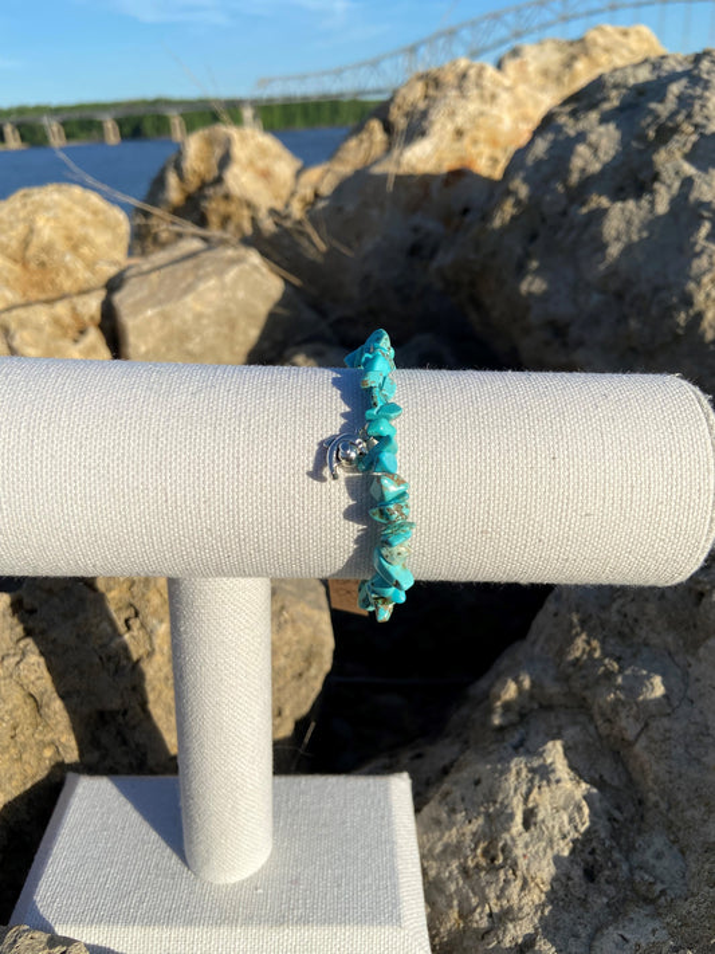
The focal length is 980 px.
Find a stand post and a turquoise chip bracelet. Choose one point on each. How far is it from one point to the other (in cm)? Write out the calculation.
Stand post: pixel (223, 723), depth ≈ 27.4 cm
Turquoise chip bracelet: pixel (385, 477), depth ≈ 22.5 cm
Difference in the image plane ≈ 8.1 cm
Depth difference = 27.4 - 22.5 = 4.9 cm
Straight-line distance = √(difference in the image plane² + depth difference²) = √(8.1² + 4.9²) = 9.5 cm
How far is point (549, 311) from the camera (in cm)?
40.4
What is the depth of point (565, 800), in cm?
29.7
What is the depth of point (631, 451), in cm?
23.0
